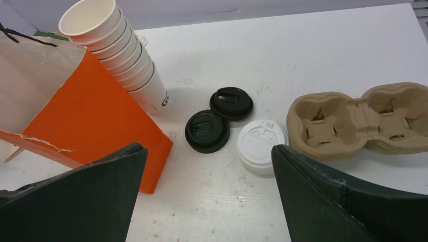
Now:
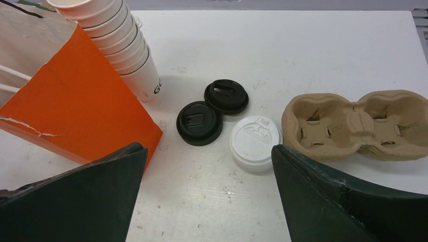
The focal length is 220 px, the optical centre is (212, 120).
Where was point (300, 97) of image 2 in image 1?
[302, 98]
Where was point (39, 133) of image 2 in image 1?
[58, 149]
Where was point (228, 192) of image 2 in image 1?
[240, 197]
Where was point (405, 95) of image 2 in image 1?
[409, 87]
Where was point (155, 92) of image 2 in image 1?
[163, 105]
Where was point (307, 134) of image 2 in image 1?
[312, 134]
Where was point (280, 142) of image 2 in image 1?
[286, 143]
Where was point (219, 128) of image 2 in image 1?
[227, 135]
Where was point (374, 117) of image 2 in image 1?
[380, 112]
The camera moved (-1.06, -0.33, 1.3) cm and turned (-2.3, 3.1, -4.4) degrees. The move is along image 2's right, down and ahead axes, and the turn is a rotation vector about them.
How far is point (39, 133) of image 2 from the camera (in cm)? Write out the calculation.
Same point in image 1: (58, 149)
Lens distortion: small
Corrected for the turn = (58, 149) rotated by (2.3, -3.1, 4.4) degrees = (39, 128)
Parallax in y = 128 − 133 = -5 px, too small to triangulate
Estimated depth ≈ 20.1 cm
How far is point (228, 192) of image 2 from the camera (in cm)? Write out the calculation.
Same point in image 1: (240, 197)
Lens distortion: small
Corrected for the turn = (240, 197) rotated by (2.3, -3.1, 4.4) degrees = (222, 188)
Parallax in x = 222 − 228 = -6 px, too small to triangulate
Estimated depth ≈ 37.5 cm
